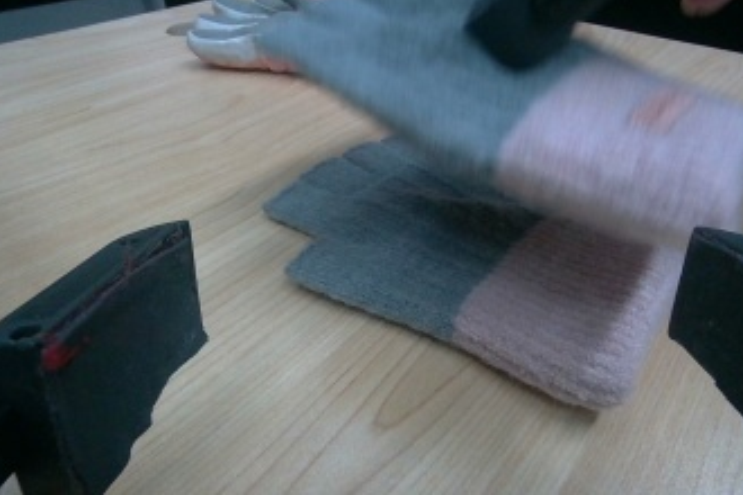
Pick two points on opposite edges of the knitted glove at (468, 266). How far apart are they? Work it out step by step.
True size: about 15.3 cm
Edges: (283, 193), (652, 339)
Size in pixels = sqrt((652 - 283)^2 + (339 - 193)^2) = 397 px
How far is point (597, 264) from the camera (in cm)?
16.6
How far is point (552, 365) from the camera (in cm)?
14.0
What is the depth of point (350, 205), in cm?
20.6
